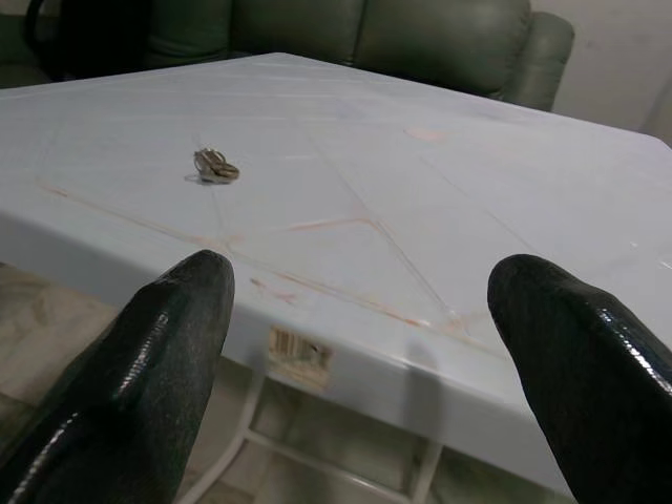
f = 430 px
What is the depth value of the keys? 12.5 in, roughly.
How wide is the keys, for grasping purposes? Just about 1.1 in.
